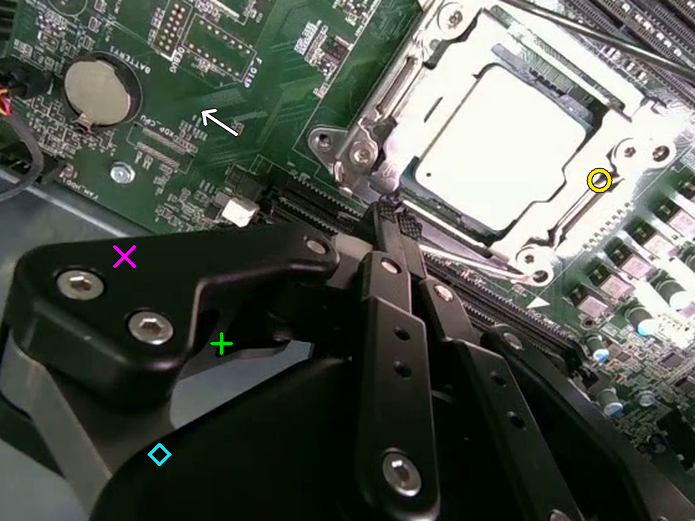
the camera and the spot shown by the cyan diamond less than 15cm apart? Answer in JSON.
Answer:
{"answer": true}
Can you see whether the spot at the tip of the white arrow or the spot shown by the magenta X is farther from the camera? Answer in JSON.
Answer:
{"answer": "spot at the tip of the white arrow"}
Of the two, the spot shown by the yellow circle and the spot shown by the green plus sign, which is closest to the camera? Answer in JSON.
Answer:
{"answer": "spot shown by the green plus sign"}
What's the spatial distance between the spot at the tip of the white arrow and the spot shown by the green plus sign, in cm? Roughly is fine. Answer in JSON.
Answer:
{"answer_cm": 9}
